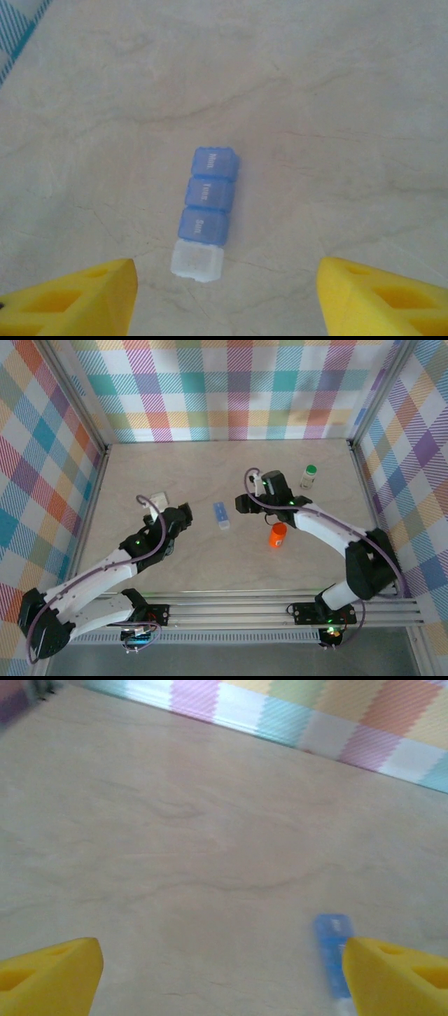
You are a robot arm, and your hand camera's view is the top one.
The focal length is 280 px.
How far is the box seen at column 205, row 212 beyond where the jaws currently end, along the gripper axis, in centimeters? Approx. 12.7 cm
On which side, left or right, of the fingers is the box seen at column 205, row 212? Left
